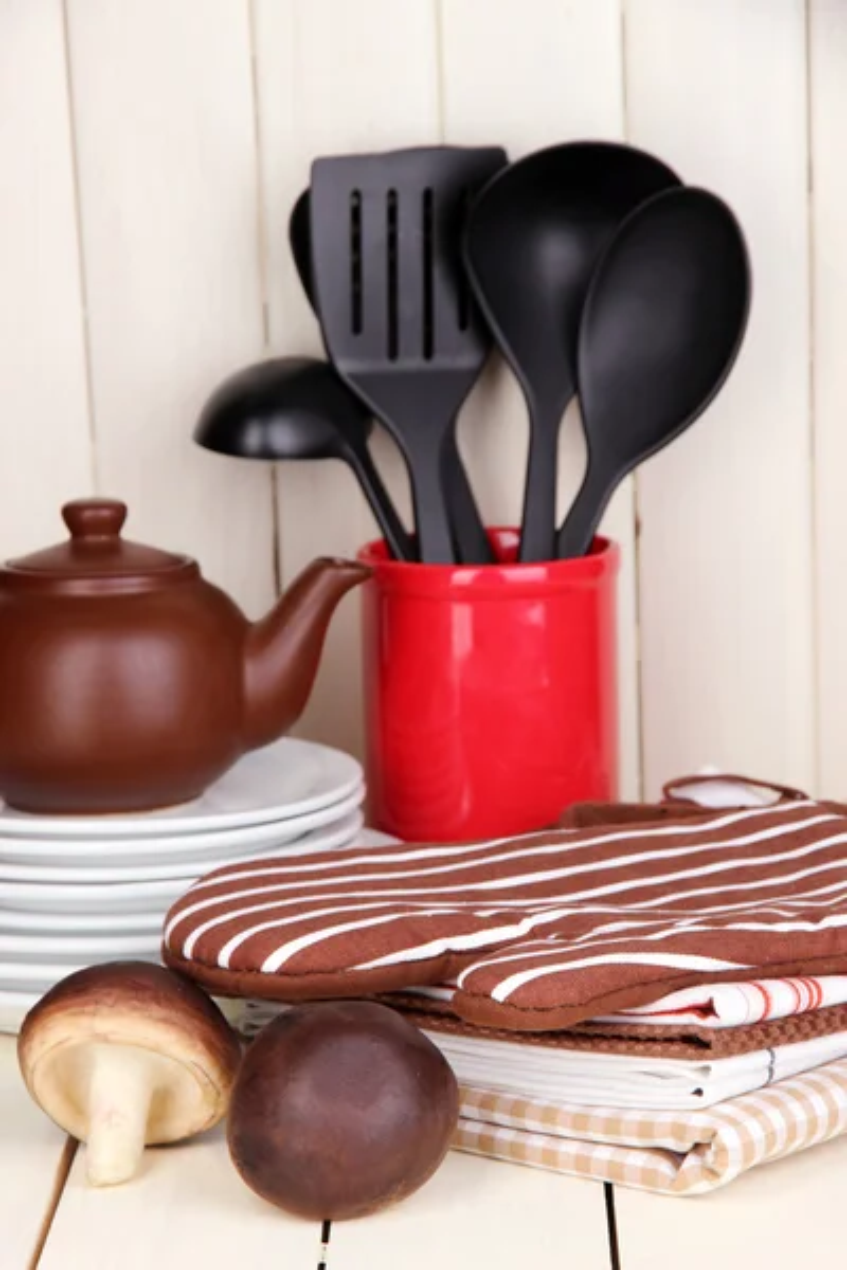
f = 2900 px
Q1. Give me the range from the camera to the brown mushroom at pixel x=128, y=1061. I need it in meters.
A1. Maybe 0.954 m.

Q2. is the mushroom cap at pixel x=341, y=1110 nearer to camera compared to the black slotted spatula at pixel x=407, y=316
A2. yes

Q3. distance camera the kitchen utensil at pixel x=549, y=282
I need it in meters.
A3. 1.236 m from the camera.

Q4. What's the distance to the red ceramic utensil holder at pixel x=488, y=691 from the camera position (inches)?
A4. The depth is 47.4 in.

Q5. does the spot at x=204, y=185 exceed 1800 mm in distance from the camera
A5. no

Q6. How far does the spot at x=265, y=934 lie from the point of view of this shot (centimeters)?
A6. Roughly 99.3 cm from the viewpoint.

